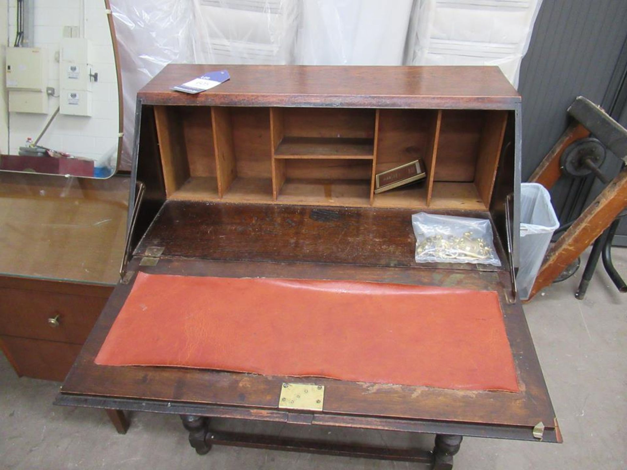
Actual length of the white trash can, please. Report lengths in cm.
32 centimetres, roughly.
How long is it, the blue auction tag, in cm?
Somewhere around 12 centimetres.
Tell me the actual length of the plastic bag of brass hardware. Report lengths in cm.
It measures roughly 15 centimetres.
Hey, which is nearer the camera, the white trash can or the blue auction tag?
The blue auction tag is closer to the camera.
What is the depth value of the plastic bag of brass hardware, in cm?
The plastic bag of brass hardware sits about 105 centimetres away.
